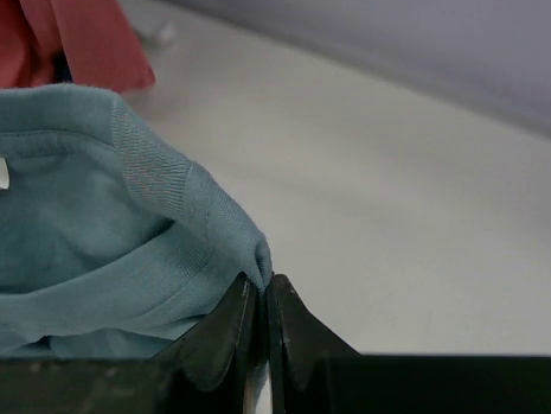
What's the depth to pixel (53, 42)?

0.474 m.

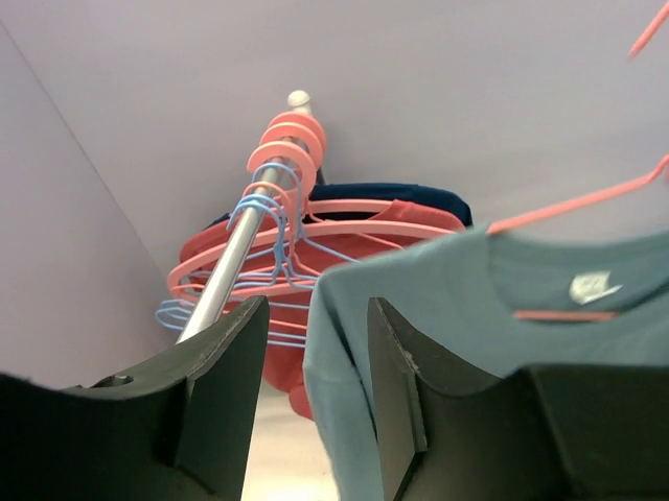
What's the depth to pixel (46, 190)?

0.501 m.

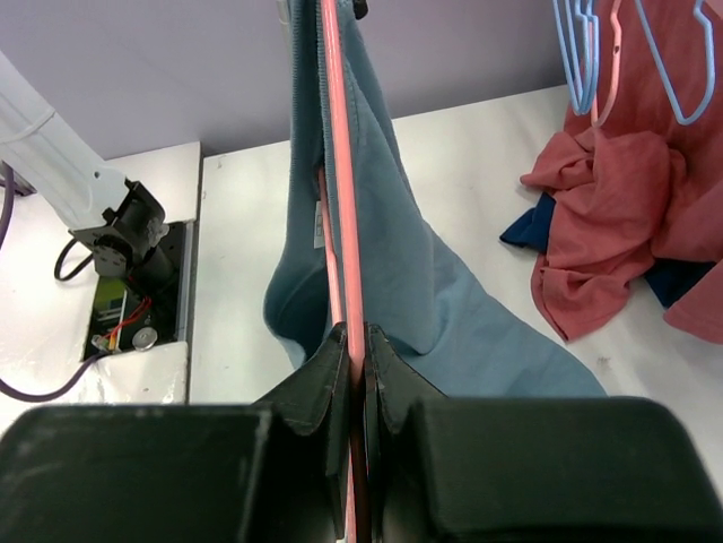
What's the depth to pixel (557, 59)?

0.749 m.

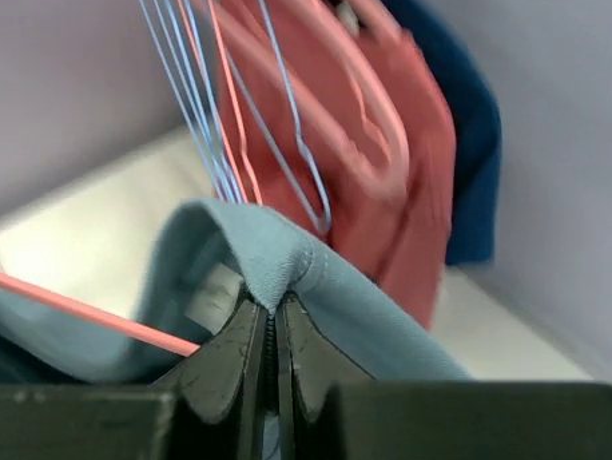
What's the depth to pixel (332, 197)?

0.712 m.

